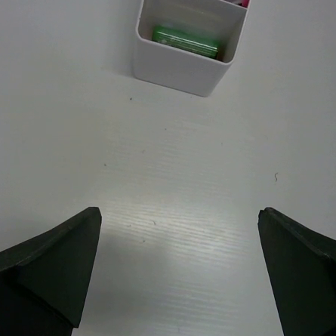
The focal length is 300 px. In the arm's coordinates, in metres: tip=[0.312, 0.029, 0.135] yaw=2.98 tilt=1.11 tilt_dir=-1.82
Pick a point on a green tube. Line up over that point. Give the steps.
Green tube: pixel (185, 41)
Going straight down, the gripper lands at: (151, 230)
Gap right in the picture ≈ 0.027 m
Gap up in the picture ≈ 0.190 m
Picture right, in the arm's axes = (cos(yaw), sin(yaw)) = (cos(2.98), sin(2.98)) = (-0.987, 0.161)
Picture up, in the arm's axes = (-sin(yaw), cos(yaw)) = (-0.161, -0.987)
Move = gap right * picture right + gap up * picture up = 0.027 * (-0.987, 0.161) + 0.190 * (-0.161, -0.987) = (-0.057, -0.183) m
Target = tip + move = (0.312, 0.029) + (-0.057, -0.183) = (0.255, -0.154) m
Length of the move = sqrt((-0.057)^2 + (-0.183)^2) = 0.192 m
Lined up before the move (within 0.02 m)? 0.192 >= 0.02, so no
